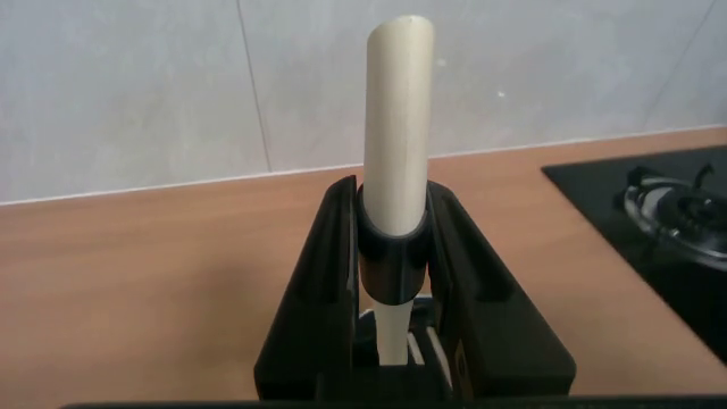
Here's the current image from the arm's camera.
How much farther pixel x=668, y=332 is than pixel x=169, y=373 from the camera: 3 inches.
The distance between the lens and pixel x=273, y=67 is 22 inches.
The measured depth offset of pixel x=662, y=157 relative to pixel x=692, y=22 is 4 inches.
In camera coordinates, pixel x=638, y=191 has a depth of 25 inches.
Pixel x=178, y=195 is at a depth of 23 inches.
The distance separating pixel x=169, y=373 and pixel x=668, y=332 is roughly 23 inches.
